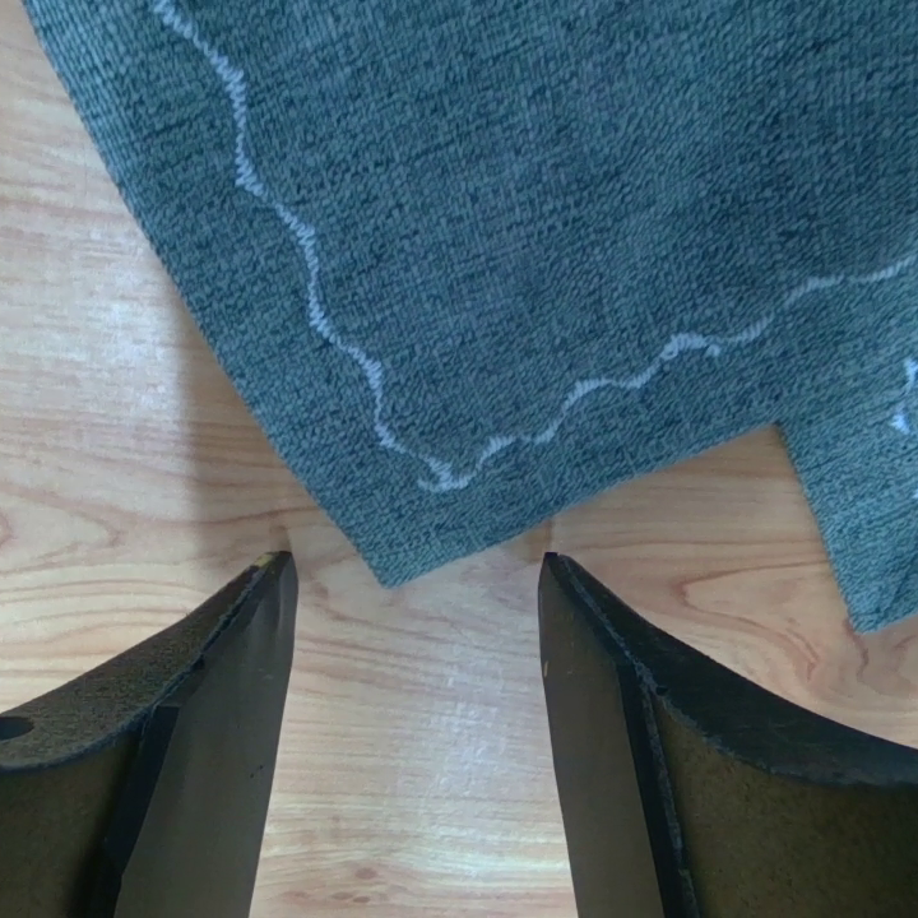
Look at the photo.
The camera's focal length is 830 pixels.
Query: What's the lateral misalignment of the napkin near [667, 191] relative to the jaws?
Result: Right: 1.4in.
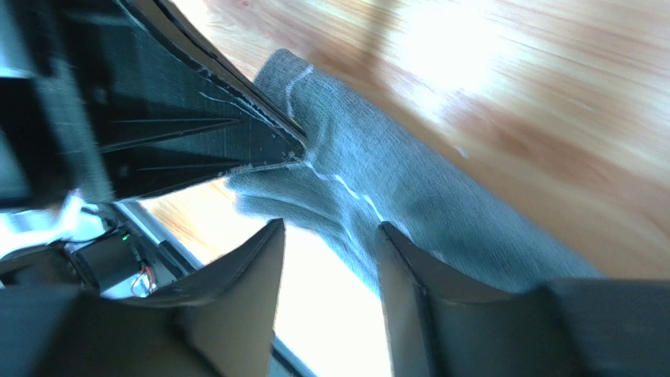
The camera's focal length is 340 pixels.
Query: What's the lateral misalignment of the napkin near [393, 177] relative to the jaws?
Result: Right: 1.2in.
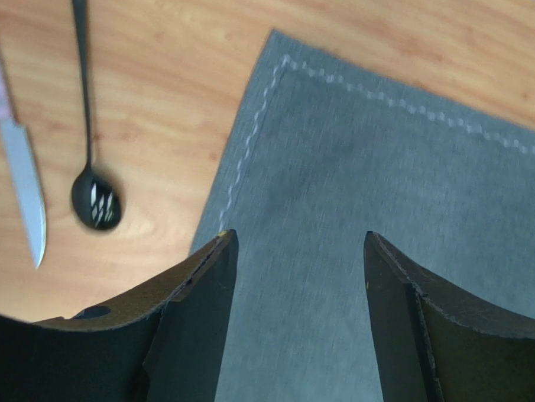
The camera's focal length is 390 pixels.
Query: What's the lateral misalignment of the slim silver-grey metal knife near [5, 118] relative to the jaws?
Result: Left: 9.4in.
